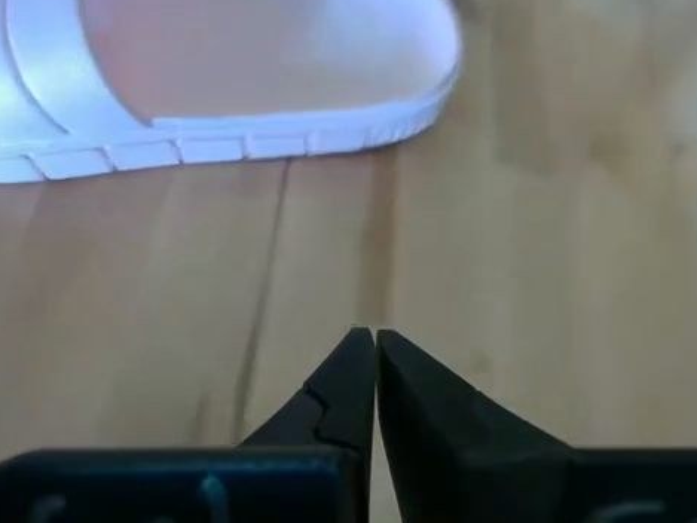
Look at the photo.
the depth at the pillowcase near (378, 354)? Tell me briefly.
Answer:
I can't tell, because I don't see any pillowcase.
